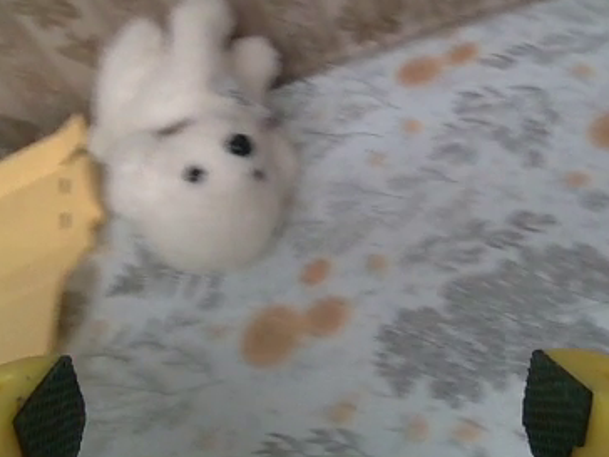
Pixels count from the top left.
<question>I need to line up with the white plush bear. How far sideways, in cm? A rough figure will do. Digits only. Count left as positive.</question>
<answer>+7</answer>
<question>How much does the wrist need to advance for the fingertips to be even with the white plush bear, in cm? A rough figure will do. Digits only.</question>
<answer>34</answer>
